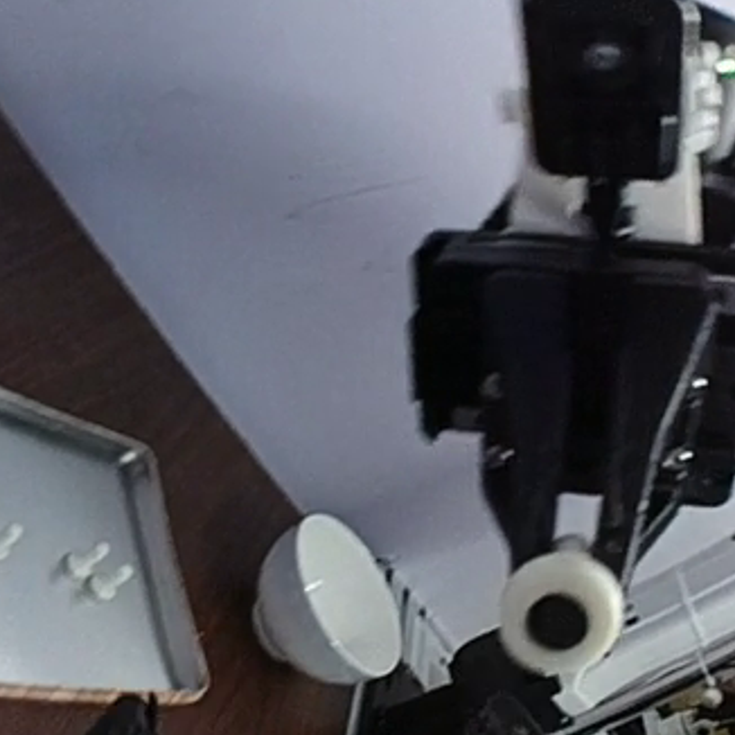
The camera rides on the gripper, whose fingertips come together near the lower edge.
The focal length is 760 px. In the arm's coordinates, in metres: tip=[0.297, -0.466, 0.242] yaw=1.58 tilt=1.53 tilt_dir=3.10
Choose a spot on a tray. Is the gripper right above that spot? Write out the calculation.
Tray: at (75, 485)
Spot straight below the gripper: left of the picture
Gap right in the picture ≈ 0.052 m
Gap up in the picture ≈ 0.273 m
Picture right, in the arm's axes = (cos(yaw), sin(yaw)) = (cos(1.58), sin(1.58)) = (-0.009, 1.000)
Picture up, in the arm's axes = (-sin(yaw), cos(yaw)) = (-1.000, -0.009)
Move = gap right × picture right + gap up × picture up = 0.052 × (-0.009, 1.000) + 0.273 × (-1.000, -0.009) = (-0.273, 0.050) m
Target = tip + move = (0.297, -0.466) + (-0.273, 0.050) = (0.024, -0.416) m
Length of the move = √((-0.273)² + 0.050²) = 0.278 m
Lined up (within 0.02 m)? 0.278 ≥ 0.02, so no
